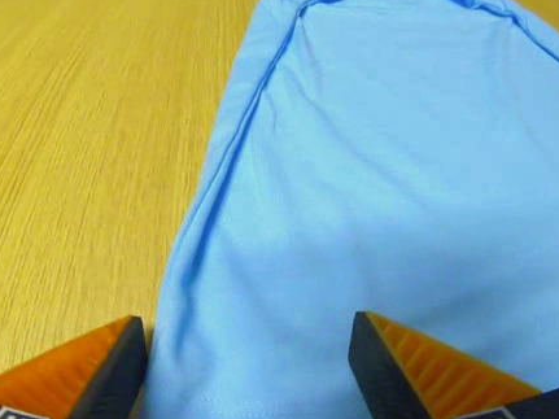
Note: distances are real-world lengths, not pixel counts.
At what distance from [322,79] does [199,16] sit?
0.155 meters

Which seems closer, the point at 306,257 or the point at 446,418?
the point at 446,418

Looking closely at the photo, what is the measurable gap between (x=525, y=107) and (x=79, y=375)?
0.996 feet

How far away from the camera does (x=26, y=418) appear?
7.3cm

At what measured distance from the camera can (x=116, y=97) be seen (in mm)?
253

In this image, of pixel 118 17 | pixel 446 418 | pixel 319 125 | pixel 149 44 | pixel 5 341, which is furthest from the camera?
pixel 118 17

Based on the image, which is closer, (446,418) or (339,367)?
(446,418)

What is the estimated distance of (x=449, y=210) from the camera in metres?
0.197

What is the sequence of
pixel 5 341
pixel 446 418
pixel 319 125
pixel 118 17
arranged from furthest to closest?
pixel 118 17, pixel 319 125, pixel 5 341, pixel 446 418

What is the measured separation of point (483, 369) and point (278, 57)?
250mm

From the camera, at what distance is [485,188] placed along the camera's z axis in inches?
8.05

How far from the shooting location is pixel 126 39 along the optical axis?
0.993ft

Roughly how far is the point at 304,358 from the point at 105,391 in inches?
3.11

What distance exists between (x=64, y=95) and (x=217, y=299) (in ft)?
0.662

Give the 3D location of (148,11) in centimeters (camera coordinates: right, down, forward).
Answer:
(-12.4, -21.2, 33.8)

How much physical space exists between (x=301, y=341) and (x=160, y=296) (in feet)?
0.207

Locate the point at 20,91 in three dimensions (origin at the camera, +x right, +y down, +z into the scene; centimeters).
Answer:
(-19.8, -9.7, 26.0)

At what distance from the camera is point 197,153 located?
22.4 cm

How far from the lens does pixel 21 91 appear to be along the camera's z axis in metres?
0.260

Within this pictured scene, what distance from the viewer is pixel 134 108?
0.247 meters

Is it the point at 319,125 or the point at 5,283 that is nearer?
the point at 5,283

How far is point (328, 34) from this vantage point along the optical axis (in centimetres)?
29.8

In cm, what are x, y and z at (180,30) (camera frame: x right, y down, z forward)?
(-8.2, -16.9, 30.9)
